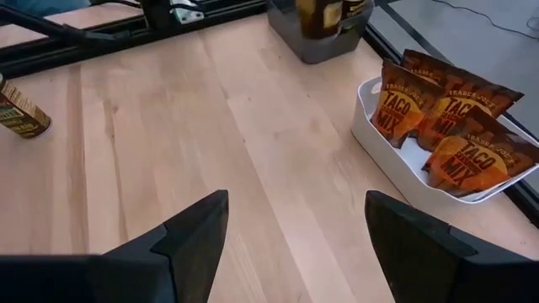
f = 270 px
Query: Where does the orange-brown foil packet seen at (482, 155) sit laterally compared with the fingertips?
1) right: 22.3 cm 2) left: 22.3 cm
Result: 1)
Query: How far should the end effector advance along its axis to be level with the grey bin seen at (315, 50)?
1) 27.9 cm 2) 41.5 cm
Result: 2)
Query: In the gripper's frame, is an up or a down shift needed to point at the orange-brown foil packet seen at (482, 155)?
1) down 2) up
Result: 1)
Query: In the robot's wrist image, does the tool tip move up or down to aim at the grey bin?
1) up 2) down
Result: 1)
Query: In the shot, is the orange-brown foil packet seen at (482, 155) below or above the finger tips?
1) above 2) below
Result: 1)
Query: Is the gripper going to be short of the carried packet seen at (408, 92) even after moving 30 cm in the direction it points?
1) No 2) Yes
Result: 1)
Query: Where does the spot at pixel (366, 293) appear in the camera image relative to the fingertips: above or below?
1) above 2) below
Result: 2)
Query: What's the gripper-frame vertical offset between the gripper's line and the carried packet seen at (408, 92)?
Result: up: 0.9 cm
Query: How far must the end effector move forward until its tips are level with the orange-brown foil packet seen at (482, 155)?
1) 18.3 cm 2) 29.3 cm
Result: 1)
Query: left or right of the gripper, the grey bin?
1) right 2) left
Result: 1)
